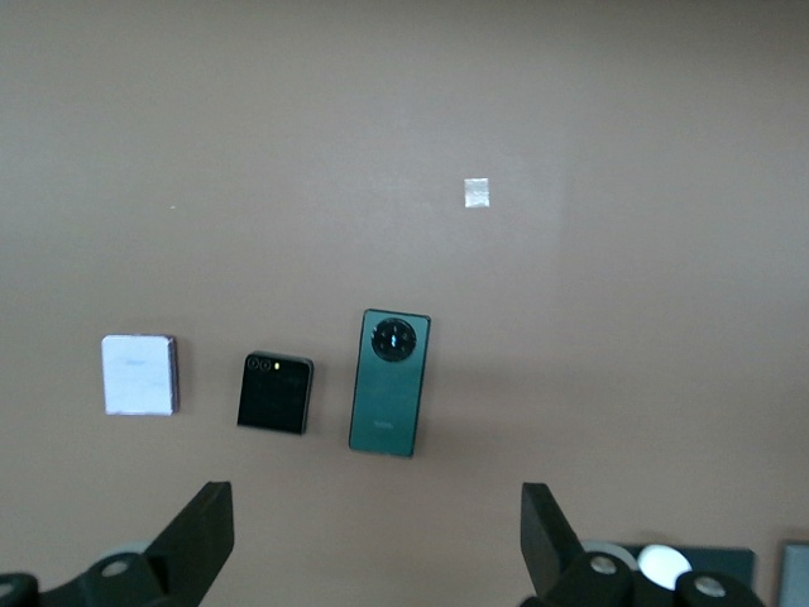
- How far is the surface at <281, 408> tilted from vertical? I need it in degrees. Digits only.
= 89
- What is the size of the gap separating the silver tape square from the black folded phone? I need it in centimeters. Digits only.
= 23
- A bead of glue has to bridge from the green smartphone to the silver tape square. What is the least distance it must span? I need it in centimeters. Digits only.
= 12
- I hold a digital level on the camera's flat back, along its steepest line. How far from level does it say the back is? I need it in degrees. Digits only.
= 5
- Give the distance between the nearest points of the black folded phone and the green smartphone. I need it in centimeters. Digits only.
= 5
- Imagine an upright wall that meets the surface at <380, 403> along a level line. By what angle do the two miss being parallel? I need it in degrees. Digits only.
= 88
